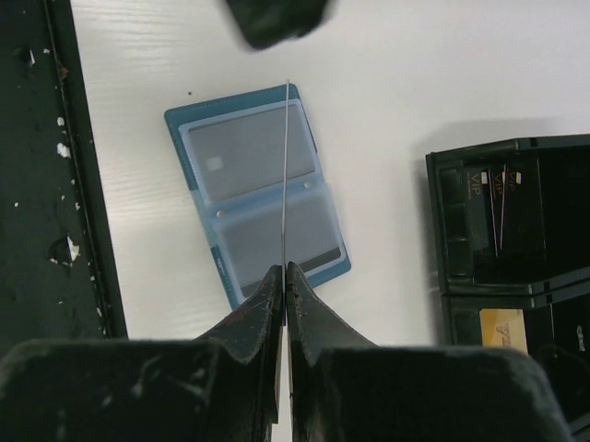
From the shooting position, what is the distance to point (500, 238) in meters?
0.350

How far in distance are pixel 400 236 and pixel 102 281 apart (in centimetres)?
23.8

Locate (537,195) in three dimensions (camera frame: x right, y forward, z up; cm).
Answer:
(25.9, 38.1, 3.0)

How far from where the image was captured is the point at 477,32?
354 mm

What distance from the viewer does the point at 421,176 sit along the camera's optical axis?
33.0 centimetres

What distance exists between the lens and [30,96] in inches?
8.69

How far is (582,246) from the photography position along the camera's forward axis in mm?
351

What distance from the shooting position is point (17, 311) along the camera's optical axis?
21.8cm

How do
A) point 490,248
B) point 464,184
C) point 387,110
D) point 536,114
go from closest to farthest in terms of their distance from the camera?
1. point 464,184
2. point 387,110
3. point 490,248
4. point 536,114

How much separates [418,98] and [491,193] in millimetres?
115

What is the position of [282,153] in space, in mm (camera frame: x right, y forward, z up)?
(-9, 273, 53)

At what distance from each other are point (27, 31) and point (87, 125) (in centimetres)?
6.3

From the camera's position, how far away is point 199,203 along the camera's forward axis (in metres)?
0.253

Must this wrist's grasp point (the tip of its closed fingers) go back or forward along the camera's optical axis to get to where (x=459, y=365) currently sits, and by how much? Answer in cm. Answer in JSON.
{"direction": "back", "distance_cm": 11.6}

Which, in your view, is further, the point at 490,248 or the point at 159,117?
the point at 490,248

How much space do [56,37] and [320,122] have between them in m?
0.188

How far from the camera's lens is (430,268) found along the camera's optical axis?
0.334m

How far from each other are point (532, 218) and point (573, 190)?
45mm

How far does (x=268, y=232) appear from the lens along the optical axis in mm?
269

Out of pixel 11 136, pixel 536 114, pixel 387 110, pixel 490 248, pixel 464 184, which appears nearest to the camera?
pixel 11 136

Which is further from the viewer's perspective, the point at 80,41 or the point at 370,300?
the point at 370,300

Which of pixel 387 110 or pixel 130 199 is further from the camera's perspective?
pixel 387 110

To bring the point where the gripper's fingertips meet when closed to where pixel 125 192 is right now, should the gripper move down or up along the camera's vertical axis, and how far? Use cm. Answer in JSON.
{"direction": "up", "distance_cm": 4.1}

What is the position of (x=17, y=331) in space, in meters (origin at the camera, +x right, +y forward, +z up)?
(-0.169, 0.218, -0.066)

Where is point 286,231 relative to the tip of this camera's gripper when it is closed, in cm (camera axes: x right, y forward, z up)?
(-0.3, 12.5, 1.4)

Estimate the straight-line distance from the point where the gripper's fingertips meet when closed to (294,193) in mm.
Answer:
134
